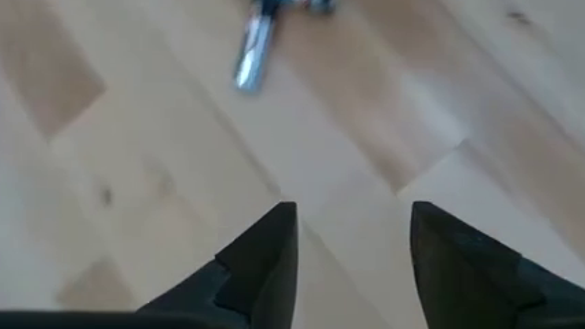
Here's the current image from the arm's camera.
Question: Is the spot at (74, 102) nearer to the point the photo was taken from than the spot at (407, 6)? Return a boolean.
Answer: false

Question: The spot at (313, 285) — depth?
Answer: ~216mm

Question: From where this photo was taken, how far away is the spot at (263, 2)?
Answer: ~230mm

